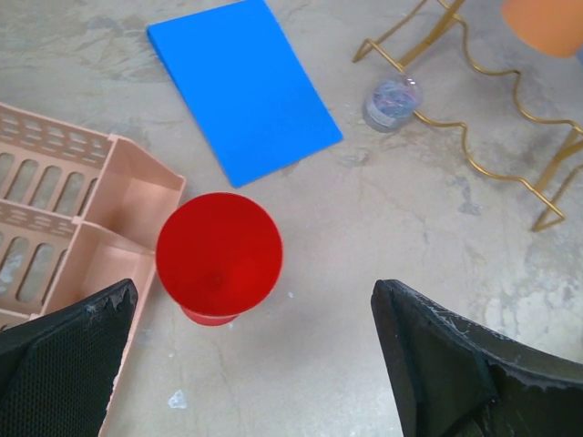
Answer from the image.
The offset in depth of the point at (139, 408) relative to the point at (56, 386) is 264 millimetres.
The straight-line distance between the point at (532, 407) and the point at (209, 32) is 516 millimetres.
From the lens, the point at (209, 32) is about 485 millimetres away.
Seen from the camera, the point at (526, 146) lies at a depth of 576 millimetres.
From the viewpoint of this photo, the point at (407, 70) is 566 millimetres away.
The depth of the point at (446, 184) is 520 millimetres.
The distance from the camera to the point at (532, 407) is 64 millimetres.
Between the point at (526, 146) and the point at (446, 184), the distance is 161 millimetres.
